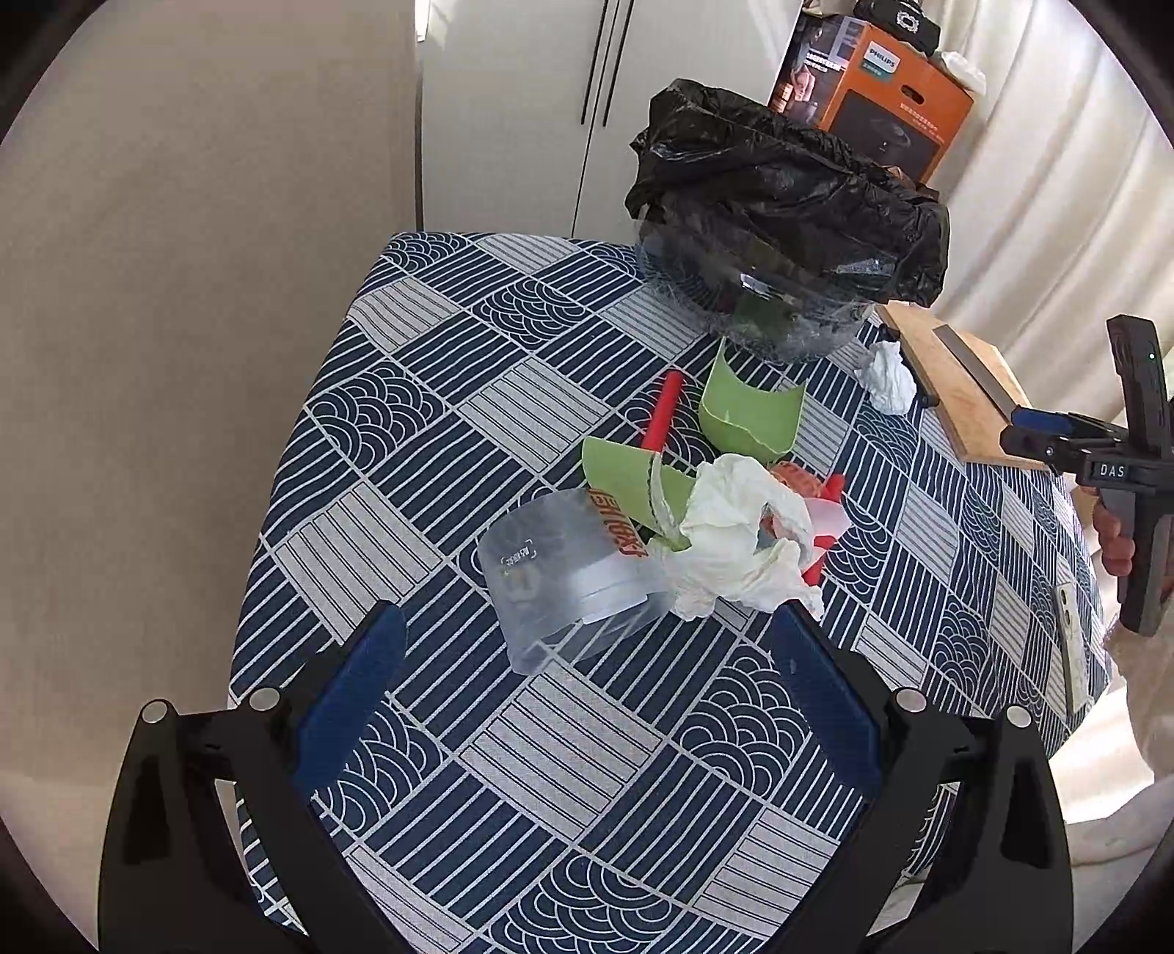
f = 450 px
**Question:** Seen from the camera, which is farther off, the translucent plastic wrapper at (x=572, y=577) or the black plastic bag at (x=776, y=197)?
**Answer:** the black plastic bag

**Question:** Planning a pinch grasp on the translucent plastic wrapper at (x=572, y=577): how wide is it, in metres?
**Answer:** about 0.068 m

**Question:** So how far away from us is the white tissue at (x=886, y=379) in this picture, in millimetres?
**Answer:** about 330 mm

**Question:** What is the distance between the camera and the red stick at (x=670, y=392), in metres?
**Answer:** about 0.304 m

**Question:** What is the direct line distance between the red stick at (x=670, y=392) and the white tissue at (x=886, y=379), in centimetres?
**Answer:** about 21.2 cm

